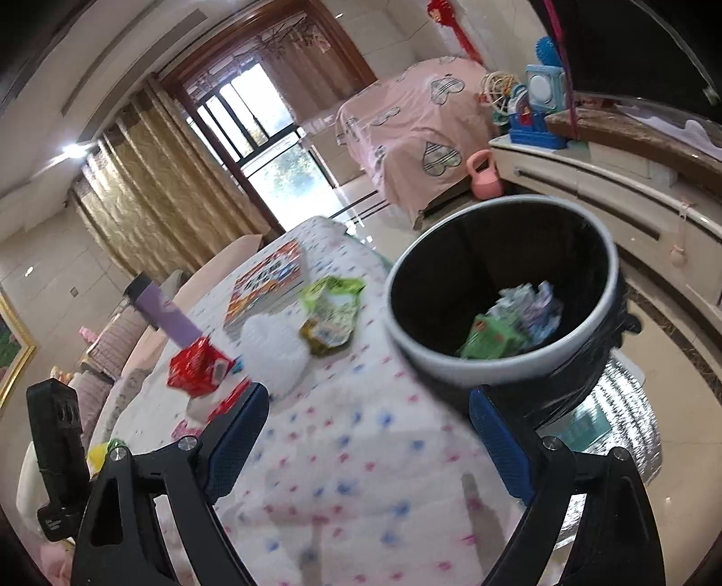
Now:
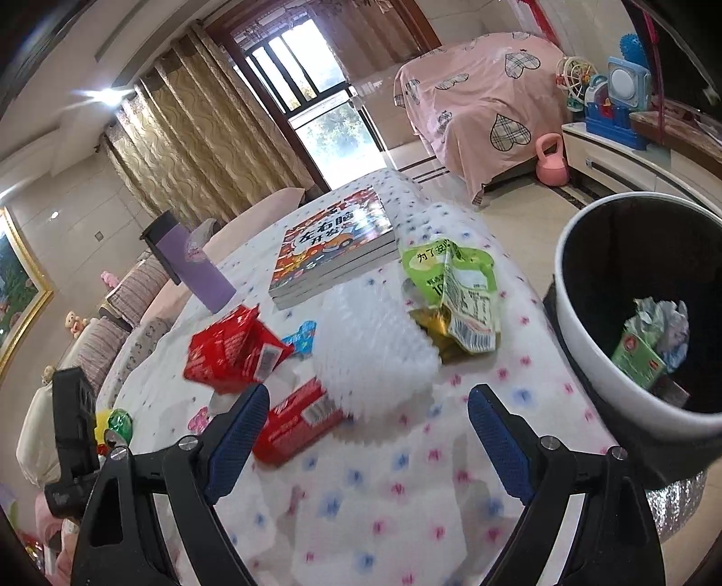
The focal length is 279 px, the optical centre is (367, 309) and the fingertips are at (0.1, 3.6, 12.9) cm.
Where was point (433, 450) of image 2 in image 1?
[310, 407]
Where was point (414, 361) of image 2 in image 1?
[291, 357]
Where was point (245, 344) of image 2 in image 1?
[204, 358]
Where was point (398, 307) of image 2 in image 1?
[287, 326]
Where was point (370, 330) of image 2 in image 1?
[267, 342]
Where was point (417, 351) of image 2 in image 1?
[293, 351]
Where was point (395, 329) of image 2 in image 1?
[282, 339]
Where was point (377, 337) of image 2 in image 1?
[271, 346]
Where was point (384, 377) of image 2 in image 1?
[279, 370]
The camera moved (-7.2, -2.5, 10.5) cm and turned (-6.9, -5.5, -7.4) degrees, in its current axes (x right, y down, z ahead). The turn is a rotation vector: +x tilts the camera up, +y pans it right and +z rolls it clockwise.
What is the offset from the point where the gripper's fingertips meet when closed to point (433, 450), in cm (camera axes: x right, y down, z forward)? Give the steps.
Match in image 1: (310, 407)
Lens distortion: too large to triangulate
Depth by eye: about 13.7 cm
Right of the camera: about 3.7 cm
Down from the camera: about 7.8 cm
From the fingertips = (right, down, depth) - fingertips = (3.7, 7.8, 13.7) - (0.1, 3.6, 12.9) = (3.6, 4.2, 0.8) cm
Between the fingers? no
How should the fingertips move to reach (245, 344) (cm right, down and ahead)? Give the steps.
Match in image 1: (204, 358)
Lens distortion: too large to triangulate
Depth by eye: about 18.7 cm
Right of the camera: about -8.8 cm
Down from the camera: about 2.5 cm
From the fingertips = (right, down, depth) - fingertips = (-8.8, 2.5, 18.7) - (0.1, 3.6, 12.9) = (-8.9, -1.1, 5.8) cm
Between the fingers? no
